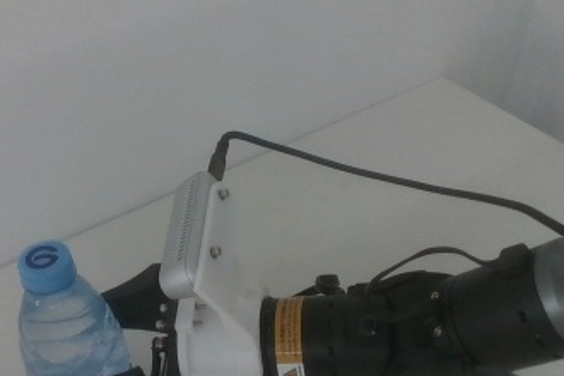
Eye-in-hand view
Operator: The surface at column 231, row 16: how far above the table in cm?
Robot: 15.8
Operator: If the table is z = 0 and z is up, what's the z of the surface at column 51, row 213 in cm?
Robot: 3.0
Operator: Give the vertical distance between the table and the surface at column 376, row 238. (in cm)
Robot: 0.0
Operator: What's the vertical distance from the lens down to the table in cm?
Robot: 47.5
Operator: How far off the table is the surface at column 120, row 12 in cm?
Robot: 19.5
